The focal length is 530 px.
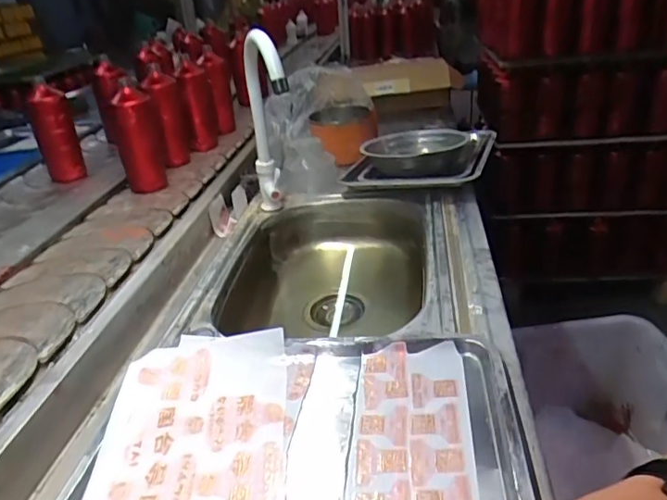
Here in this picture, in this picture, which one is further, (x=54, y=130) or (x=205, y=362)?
(x=54, y=130)

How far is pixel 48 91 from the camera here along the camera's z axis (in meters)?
1.119

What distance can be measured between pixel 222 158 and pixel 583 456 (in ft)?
3.517

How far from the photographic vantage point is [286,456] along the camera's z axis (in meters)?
0.484

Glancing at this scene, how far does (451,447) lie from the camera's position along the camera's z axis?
46.7 centimetres

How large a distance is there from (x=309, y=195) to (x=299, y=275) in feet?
0.600

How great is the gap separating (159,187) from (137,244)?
27.4 centimetres

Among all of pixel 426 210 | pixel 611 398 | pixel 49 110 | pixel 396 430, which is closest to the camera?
pixel 396 430

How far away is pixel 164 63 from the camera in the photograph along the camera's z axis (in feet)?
5.498

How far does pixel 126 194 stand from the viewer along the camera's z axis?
1.084 m

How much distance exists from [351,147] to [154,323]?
2.165ft

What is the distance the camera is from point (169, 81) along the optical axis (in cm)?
112.5

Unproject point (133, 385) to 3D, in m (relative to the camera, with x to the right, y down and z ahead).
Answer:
(-0.215, 0.146, 0.573)

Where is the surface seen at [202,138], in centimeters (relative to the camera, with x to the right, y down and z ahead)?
(-32.7, -27.9, 132.7)

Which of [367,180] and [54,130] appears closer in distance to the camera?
[367,180]

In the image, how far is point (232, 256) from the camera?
0.858m

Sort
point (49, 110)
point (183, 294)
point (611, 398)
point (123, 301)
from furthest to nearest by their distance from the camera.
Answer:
point (611, 398), point (49, 110), point (183, 294), point (123, 301)

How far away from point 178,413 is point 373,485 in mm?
222

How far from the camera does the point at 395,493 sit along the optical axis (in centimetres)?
43.4

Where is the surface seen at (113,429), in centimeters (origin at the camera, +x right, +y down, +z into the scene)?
(-21.7, 17.7, 52.3)

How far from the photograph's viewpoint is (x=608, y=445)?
1.237 m

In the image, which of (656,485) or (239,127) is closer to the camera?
(656,485)

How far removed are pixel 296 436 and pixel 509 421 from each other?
19.5 centimetres
